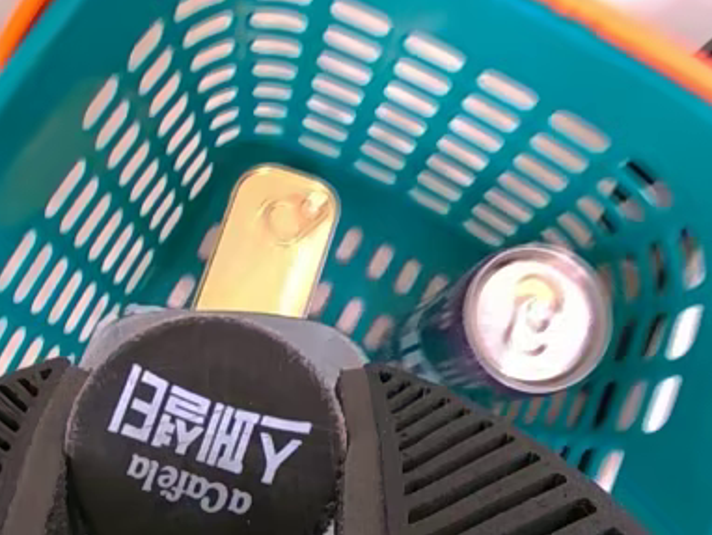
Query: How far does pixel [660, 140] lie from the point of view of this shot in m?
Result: ~0.295 m.
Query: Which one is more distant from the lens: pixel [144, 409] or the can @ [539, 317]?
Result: The can @ [539, 317].
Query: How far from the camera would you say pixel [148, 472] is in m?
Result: ~0.095 m.
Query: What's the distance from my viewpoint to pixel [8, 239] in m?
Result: ~0.246 m.
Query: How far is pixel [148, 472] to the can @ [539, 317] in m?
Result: ~0.207 m.
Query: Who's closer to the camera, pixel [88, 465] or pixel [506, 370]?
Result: Pixel [88, 465].
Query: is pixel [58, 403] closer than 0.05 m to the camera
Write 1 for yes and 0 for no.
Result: 0
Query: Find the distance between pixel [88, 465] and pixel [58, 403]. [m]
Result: ~0.014 m.
